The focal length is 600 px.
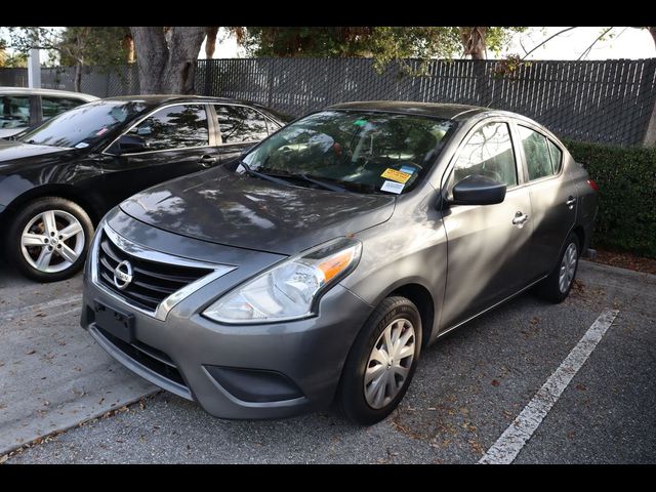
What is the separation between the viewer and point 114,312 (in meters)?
3.00

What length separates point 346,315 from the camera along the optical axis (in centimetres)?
277

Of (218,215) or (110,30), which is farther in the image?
(110,30)

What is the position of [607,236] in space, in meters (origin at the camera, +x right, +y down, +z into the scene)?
(3.24, -0.11, 7.02)

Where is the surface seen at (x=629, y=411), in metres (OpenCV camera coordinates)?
(1.78, 0.97, 3.56)

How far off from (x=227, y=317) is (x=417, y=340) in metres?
1.15

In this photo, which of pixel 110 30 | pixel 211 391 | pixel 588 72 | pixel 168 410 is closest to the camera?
pixel 211 391

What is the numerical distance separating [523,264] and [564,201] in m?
0.83

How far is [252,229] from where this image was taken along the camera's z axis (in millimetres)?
3000

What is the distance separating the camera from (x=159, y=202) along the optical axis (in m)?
3.46

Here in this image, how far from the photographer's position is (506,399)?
3604 millimetres

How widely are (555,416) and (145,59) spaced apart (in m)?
11.3

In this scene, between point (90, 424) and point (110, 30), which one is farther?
point (110, 30)

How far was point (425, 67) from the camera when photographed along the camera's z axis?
10844 mm

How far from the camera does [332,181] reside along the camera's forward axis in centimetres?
368

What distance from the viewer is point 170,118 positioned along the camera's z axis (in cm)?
579

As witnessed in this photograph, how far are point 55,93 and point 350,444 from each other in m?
6.91

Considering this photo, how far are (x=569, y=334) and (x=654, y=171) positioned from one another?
9.56 ft

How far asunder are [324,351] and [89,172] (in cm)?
333

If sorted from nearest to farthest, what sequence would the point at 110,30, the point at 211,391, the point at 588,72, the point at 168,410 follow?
the point at 211,391, the point at 168,410, the point at 588,72, the point at 110,30

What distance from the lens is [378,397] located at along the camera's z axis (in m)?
3.10

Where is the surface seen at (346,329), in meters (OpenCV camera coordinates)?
(0.09, 0.38, 2.79)
